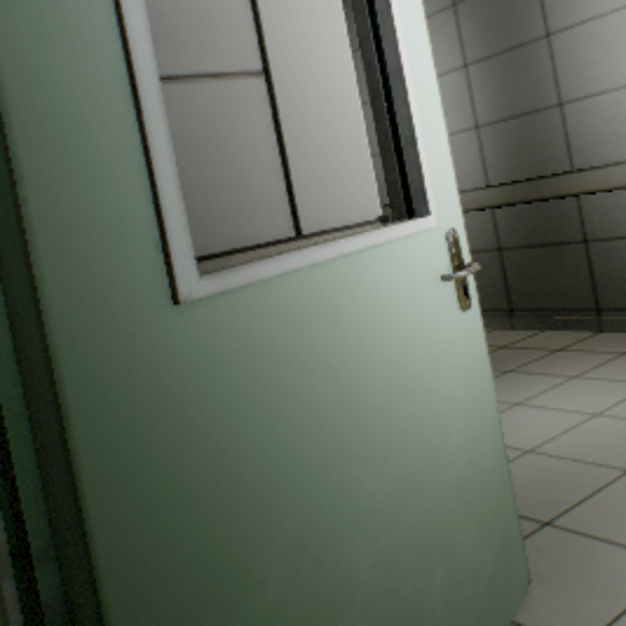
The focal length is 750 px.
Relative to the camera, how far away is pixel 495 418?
2.15 m

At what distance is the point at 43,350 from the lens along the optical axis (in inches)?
36.4

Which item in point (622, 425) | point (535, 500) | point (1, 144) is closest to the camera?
point (1, 144)

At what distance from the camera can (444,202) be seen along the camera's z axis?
6.56 feet

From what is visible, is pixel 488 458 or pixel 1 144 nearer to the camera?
pixel 1 144

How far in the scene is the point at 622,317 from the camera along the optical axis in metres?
5.03

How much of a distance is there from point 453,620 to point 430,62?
1.41 m

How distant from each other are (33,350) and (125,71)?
1.33ft

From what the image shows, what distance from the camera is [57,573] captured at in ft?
3.23

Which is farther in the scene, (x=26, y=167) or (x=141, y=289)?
(x=141, y=289)

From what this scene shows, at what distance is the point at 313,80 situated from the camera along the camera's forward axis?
2073 millimetres

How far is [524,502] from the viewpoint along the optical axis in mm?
2836

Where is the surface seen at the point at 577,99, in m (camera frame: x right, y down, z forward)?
(1.81, -1.47, 4.86)

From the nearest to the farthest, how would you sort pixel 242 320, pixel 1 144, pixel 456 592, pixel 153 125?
pixel 1 144 < pixel 153 125 < pixel 242 320 < pixel 456 592

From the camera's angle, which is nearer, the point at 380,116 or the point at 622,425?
the point at 380,116

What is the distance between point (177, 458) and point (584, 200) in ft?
15.0

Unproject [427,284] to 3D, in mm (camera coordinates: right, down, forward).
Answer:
(289, -79, 1852)

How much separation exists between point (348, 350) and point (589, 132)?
4.03 meters

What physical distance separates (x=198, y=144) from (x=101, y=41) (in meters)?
0.91

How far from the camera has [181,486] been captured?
42.7 inches

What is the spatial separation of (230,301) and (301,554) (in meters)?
0.44

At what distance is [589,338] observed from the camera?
200 inches

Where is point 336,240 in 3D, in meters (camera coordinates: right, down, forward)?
(0.05, -0.16, 1.52)
